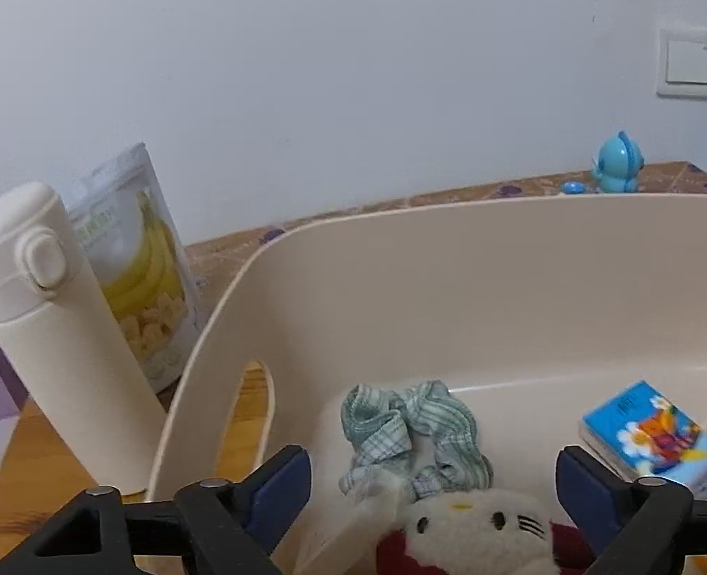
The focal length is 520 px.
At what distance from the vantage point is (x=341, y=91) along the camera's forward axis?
0.481 m

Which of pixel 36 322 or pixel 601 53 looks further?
pixel 601 53

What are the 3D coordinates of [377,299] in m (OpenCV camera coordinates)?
(0.012, 0.006, 0.269)

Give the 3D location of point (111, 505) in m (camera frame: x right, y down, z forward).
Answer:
(-0.048, 0.040, 0.087)

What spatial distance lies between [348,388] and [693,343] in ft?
0.677

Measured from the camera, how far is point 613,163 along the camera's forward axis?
449 mm

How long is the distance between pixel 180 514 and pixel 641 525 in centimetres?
8.3

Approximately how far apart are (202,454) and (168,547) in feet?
0.255

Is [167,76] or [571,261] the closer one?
[571,261]

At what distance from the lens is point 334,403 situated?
0.944 feet

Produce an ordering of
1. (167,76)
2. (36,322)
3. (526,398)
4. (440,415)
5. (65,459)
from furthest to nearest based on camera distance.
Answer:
(167,76) > (65,459) > (526,398) > (440,415) > (36,322)

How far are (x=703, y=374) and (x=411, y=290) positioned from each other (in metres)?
0.186

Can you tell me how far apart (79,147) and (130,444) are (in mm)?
345

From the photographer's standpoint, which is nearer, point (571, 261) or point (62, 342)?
point (62, 342)

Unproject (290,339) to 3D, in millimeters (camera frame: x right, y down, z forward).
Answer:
(-31, 25, 259)

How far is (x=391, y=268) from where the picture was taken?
0.858ft

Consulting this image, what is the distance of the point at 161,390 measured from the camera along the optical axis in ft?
1.161

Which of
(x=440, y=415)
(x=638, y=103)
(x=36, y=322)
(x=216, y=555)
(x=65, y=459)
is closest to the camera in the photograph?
(x=216, y=555)

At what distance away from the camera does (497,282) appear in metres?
0.261

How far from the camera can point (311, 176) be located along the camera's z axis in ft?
1.721

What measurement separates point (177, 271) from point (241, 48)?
0.224m

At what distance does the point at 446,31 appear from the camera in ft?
1.501

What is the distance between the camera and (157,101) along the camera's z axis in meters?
0.463
